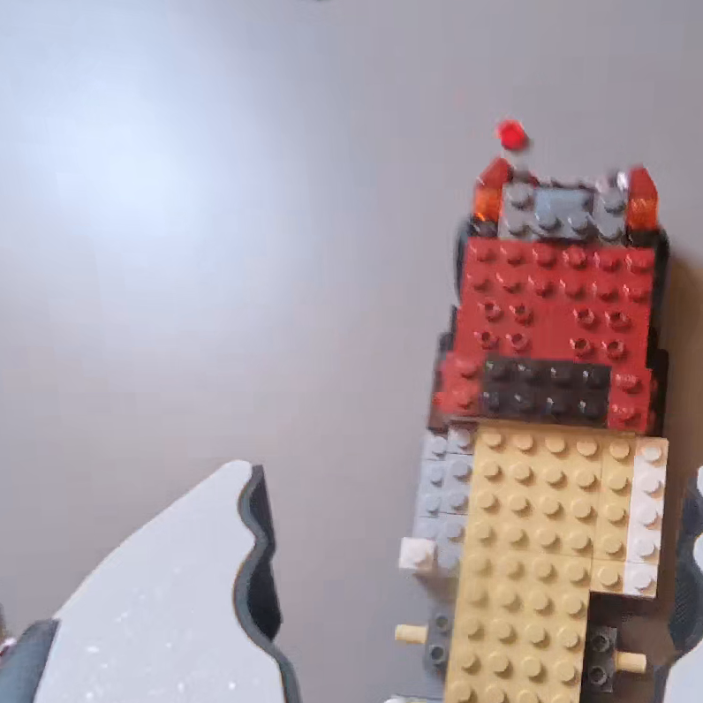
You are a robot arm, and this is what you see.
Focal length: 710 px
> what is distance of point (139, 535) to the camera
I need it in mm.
Roughly 107 mm
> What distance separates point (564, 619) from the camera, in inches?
Roughly 6.2 in
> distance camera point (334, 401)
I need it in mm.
Roughly 218 mm
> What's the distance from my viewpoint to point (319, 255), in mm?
Roughly 239 mm
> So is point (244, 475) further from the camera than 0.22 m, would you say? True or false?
False
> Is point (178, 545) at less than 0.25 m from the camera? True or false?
True
